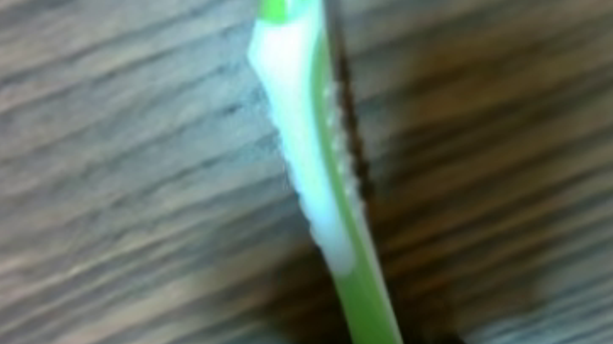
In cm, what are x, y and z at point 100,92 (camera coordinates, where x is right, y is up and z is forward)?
(-3.2, 1.3, 9.3)

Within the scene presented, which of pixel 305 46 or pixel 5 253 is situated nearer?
pixel 305 46

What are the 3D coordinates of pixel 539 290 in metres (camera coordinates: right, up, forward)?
(0.041, -0.021, 0.092)

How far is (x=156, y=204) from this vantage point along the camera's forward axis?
0.097 metres

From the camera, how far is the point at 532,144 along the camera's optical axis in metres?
0.085

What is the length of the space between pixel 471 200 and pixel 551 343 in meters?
0.031

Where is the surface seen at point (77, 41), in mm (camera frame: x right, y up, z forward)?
(-35, 20, 91)

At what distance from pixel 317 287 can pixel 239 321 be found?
0.016m

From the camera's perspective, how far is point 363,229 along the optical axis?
9.0cm

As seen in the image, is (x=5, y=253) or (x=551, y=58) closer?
(x=551, y=58)

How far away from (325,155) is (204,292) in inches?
1.35

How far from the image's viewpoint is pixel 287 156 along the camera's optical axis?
89mm

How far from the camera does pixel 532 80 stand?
8.3 centimetres

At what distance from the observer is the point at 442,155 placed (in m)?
0.088

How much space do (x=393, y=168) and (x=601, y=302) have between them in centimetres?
4.4

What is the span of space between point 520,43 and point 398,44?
0.019m

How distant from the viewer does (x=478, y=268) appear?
0.302 feet

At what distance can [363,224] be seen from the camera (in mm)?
90

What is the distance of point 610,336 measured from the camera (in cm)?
9.2

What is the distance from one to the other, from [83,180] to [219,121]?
0.025 meters
